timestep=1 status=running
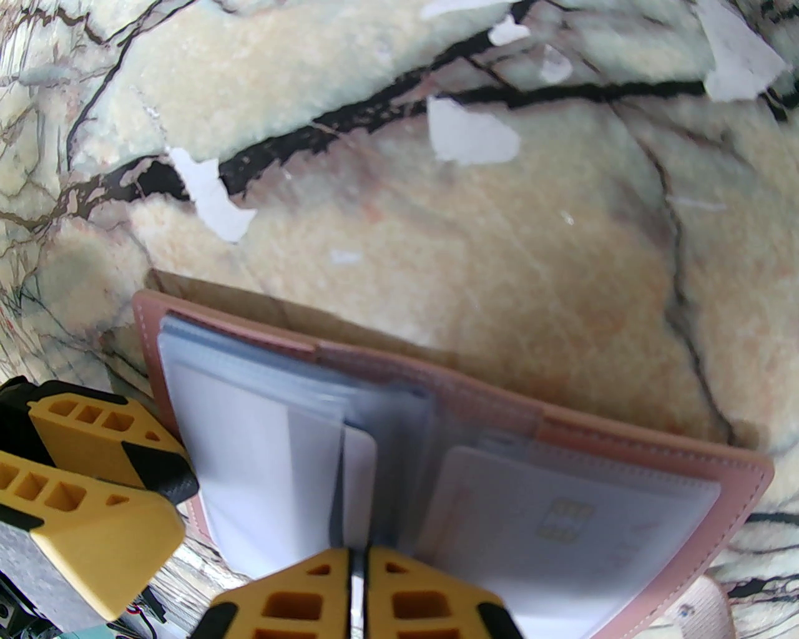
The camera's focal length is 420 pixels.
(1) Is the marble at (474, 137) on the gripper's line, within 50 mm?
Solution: no
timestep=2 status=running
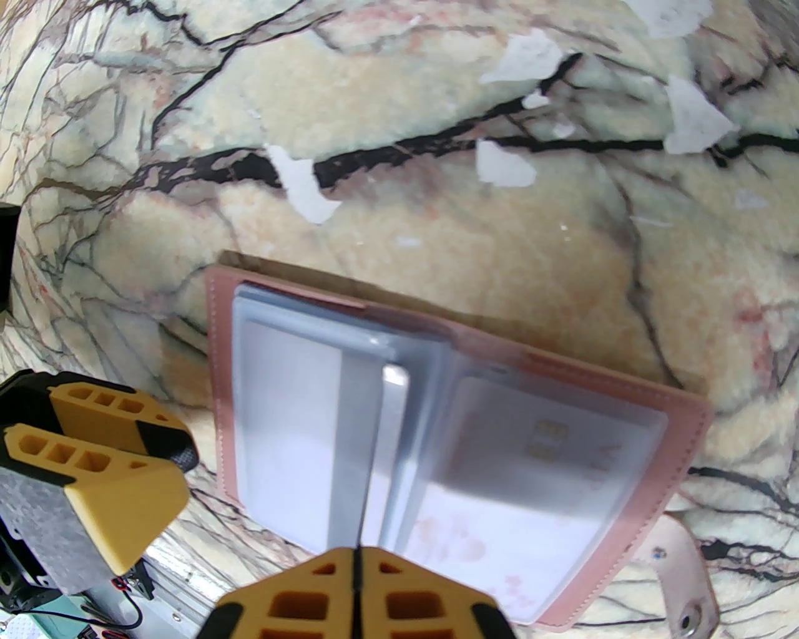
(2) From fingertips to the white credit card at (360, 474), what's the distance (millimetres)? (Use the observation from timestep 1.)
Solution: Roughly 19 mm.
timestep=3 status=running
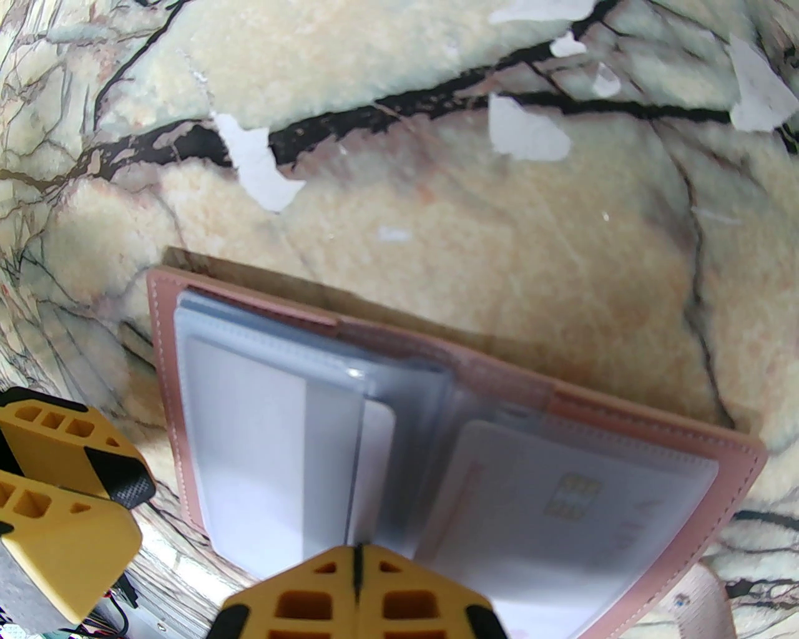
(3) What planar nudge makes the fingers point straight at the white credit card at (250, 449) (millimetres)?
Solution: About 30 mm left and 10 mm up.
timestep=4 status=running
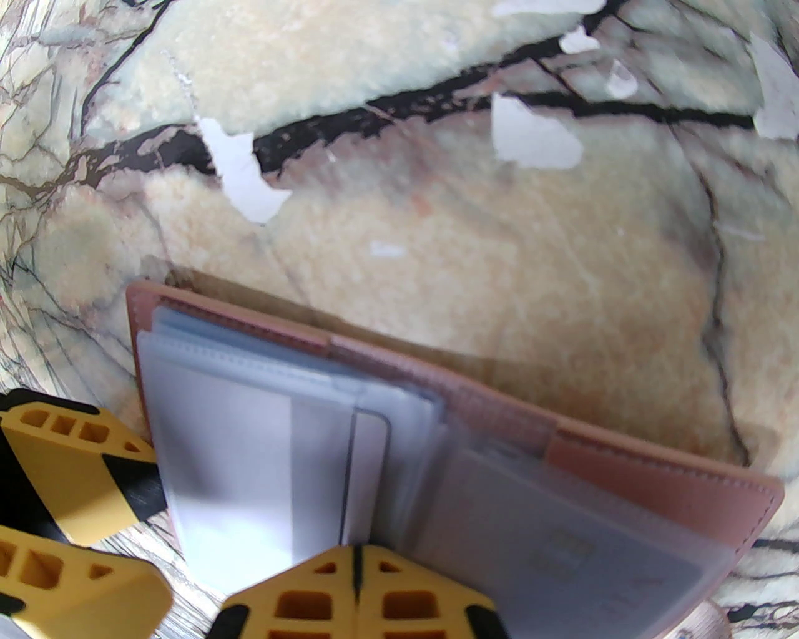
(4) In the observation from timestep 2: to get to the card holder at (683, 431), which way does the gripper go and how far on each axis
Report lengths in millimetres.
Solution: 81 mm right, 24 mm up and 0 mm back from the fingertips.
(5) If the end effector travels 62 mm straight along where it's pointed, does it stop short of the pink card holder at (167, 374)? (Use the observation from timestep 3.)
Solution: no
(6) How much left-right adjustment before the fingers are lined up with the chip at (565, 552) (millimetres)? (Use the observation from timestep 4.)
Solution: Just about 35 mm right.
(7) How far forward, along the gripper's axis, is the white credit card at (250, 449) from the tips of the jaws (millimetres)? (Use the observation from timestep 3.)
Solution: Roughly 17 mm.
